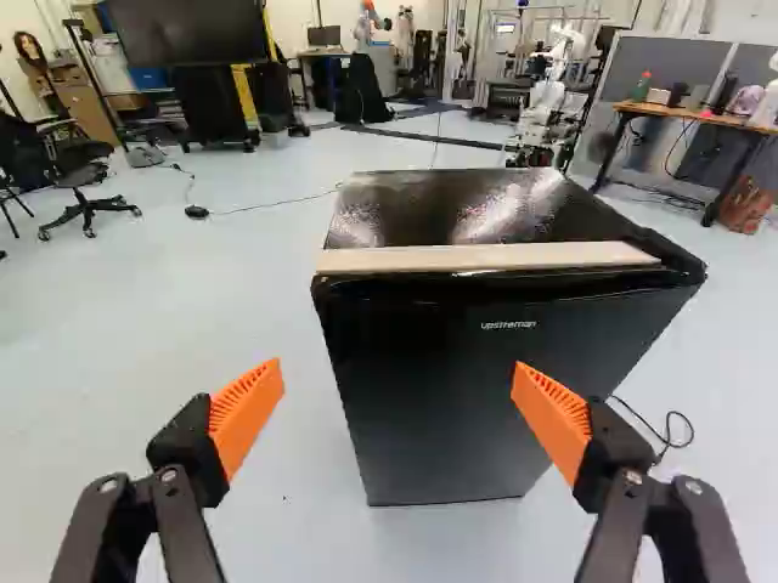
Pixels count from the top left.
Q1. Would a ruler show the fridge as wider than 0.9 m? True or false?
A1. false

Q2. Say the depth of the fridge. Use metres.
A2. around 0.438 m

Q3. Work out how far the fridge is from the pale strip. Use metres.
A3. around 0.188 m

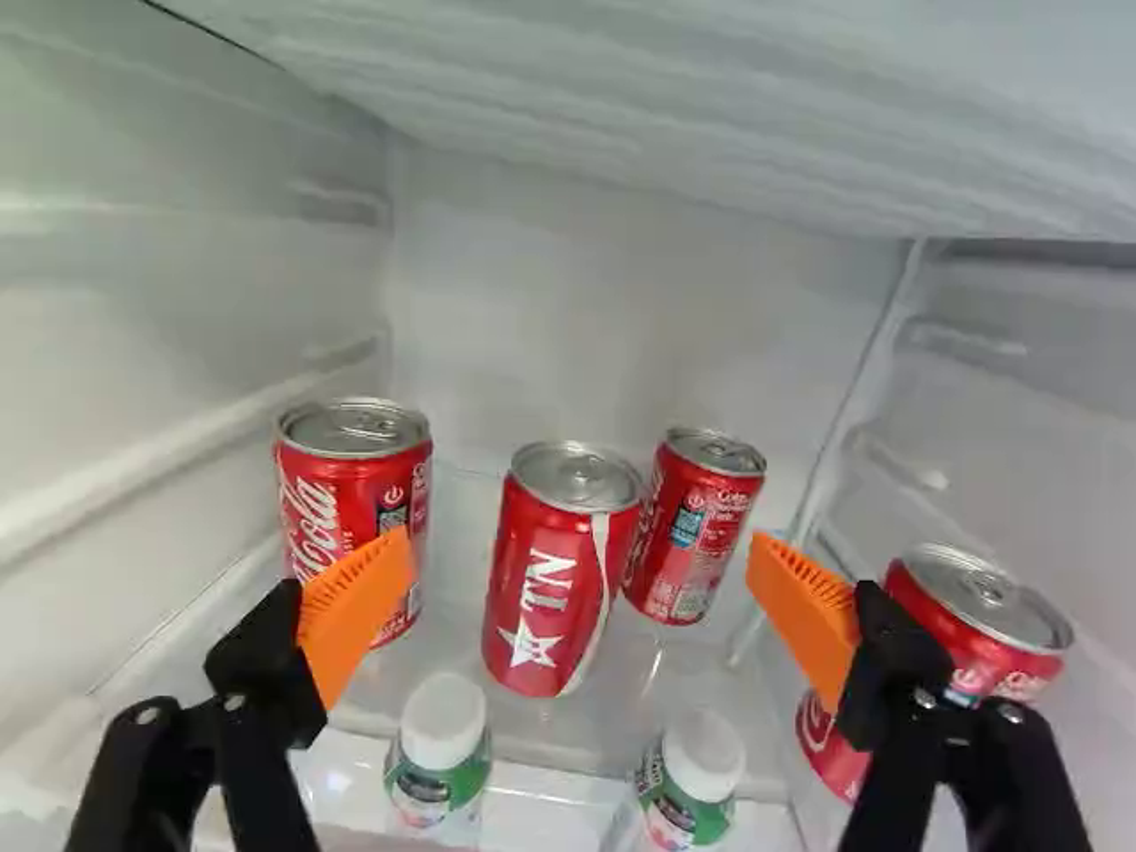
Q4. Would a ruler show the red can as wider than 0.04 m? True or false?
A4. true

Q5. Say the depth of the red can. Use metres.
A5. around 0.163 m

